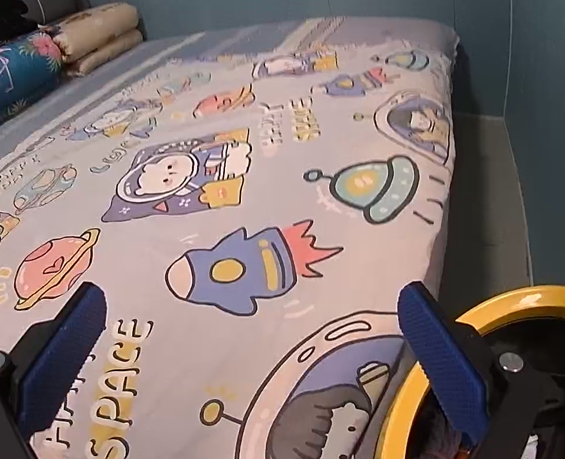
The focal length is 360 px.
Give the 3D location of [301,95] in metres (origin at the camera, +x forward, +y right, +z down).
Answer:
(0.791, 0.048, -0.304)

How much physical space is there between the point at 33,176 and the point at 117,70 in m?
0.95

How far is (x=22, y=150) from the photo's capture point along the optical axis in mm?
911

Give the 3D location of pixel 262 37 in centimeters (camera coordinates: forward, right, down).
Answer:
(139.2, -7.6, -81.5)

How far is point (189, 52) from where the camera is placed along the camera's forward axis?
141.2 centimetres

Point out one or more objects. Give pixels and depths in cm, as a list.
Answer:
- bed (195, 211): 54.5 cm

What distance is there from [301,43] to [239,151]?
2.534ft

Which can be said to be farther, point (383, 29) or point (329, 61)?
point (383, 29)

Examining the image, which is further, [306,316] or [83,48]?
[83,48]

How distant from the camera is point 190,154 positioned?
0.68 meters

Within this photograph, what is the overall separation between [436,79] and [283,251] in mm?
660

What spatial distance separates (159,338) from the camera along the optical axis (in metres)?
0.37

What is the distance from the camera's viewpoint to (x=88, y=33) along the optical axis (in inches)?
59.92

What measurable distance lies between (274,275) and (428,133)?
412 millimetres

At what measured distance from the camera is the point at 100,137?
83.2cm

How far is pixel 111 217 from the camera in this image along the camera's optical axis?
565mm

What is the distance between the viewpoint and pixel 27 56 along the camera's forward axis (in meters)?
1.21

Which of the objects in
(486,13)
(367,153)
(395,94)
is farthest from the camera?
(486,13)
